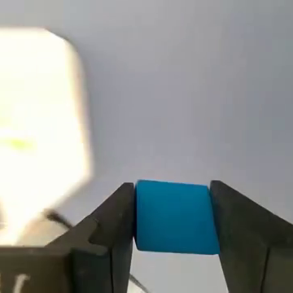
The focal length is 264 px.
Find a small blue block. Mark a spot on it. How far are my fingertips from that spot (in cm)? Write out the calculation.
Where the fingertips would meet: at (168, 192), depth ≈ 10.9 cm
Small blue block: at (176, 216), depth ≈ 9.0 cm
Ahead = object depth - fingertip depth = 9.0 - 10.9 = -1.9 cm
Right of the fingertips ≈ 0.1 cm
Down from the fingertips ≈ 0.5 cm
Straight-line distance = √(ahead² + right² + down²) = √((-1.9)² + 0.1² + 0.5²) = 2.0 cm
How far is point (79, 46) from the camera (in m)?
0.181
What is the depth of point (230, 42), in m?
0.124
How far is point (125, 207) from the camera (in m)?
0.080
